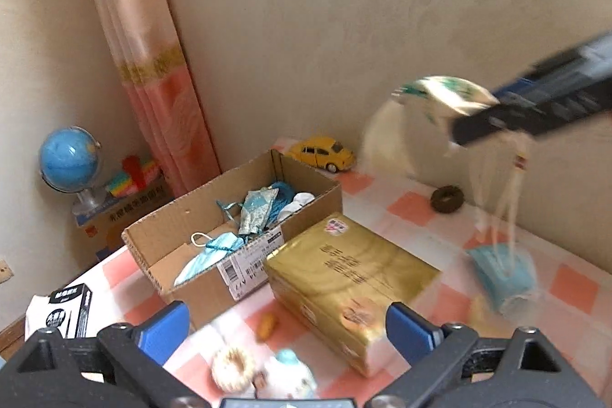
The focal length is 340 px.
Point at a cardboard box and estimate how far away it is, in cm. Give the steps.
Location: (158, 241)
Opposite edges: (153, 284), (321, 171)
Span in pixels = √((321 − 153)² + (284 − 171)²) = 202 px
Actual span ≈ 24.2 cm
Depth = focal length × actual span ÷ span in pixels = 340 × 24.2 ÷ 202 = 40.7 cm
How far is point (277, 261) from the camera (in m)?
0.302
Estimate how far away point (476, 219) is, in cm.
37.3
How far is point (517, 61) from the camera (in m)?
0.258
